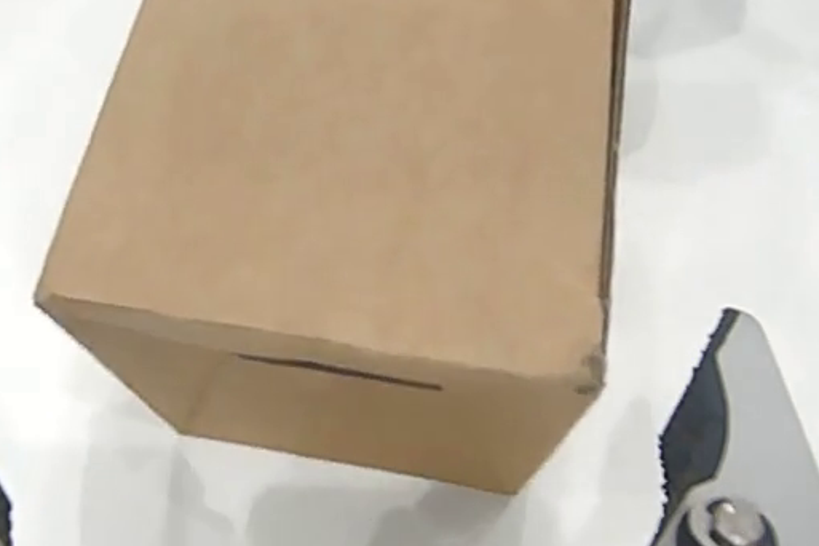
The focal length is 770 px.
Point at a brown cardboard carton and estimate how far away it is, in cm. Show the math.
Pixel: (340, 214)
Opposite edges: (87, 151), (612, 187)
Apparent size = sqrt((612 - 87)**2 + (187 - 151)**2) = 526 px
Real size ~ 8.0 cm
Depth = focal length * real size / apparent size = 770 * 8.0 / 526 = 11.7 cm
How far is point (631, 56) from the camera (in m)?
0.218
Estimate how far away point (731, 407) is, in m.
0.098
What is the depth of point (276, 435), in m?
0.162
